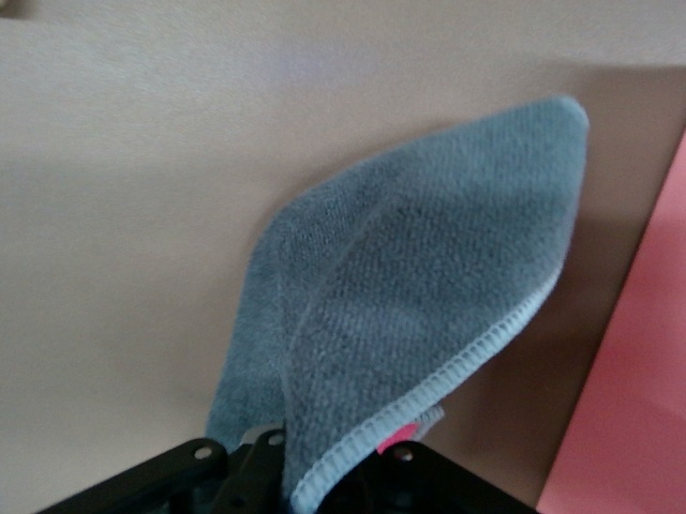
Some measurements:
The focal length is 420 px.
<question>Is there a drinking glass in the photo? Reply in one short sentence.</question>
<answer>No, there is no drinking glass in view.</answer>
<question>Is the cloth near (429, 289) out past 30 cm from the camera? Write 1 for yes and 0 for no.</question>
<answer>0</answer>
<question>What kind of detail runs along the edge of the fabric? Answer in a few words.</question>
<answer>Light blue overlock-style stitching</answer>
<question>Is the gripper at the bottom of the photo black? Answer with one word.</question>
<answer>Yes</answer>
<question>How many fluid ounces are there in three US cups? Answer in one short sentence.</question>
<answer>Three US cups hold 24 US fluid ounces.</answer>
